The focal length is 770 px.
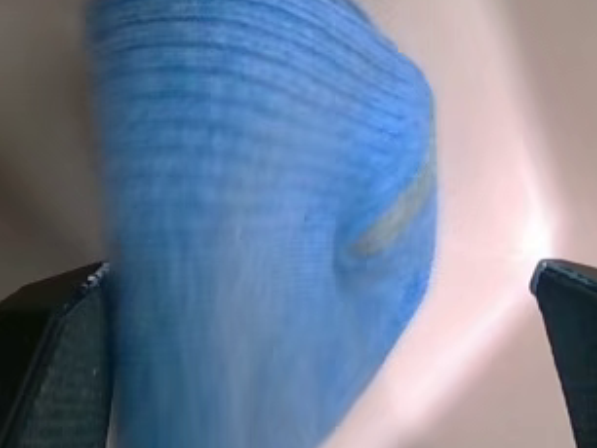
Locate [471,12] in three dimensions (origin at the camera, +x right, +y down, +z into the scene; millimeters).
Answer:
(50, -60, 220)

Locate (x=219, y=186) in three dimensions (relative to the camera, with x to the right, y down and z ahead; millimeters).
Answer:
(-10, -5, 95)

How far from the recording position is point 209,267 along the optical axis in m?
0.093

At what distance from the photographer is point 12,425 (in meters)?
0.063

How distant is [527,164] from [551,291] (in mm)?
149

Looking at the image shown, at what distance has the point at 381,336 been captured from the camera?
0.187 metres

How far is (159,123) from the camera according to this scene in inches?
3.55

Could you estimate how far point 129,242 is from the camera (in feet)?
0.292

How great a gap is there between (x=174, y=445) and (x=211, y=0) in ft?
0.178

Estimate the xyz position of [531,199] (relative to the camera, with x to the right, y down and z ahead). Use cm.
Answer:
(7.3, -0.7, 24.3)

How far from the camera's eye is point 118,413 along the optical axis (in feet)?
0.297

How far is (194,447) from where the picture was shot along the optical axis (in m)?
0.092

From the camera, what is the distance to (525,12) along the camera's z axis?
0.218 meters

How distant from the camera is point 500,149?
237 millimetres
